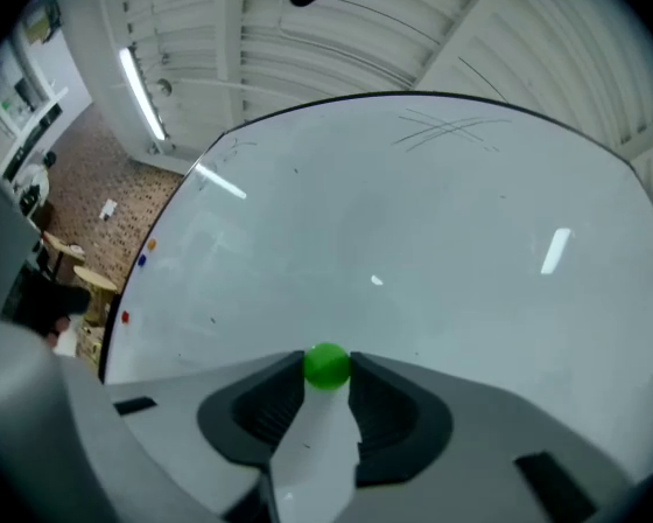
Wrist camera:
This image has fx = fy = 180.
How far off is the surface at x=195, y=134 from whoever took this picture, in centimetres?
185.4 cm

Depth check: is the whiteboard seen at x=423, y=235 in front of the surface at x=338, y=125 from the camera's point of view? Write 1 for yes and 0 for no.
1

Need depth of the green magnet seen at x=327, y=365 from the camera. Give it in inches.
4.0 in

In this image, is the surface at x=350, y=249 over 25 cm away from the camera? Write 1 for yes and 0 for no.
0

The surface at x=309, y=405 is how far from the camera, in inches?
4.2 in

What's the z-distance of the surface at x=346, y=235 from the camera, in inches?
6.1 in

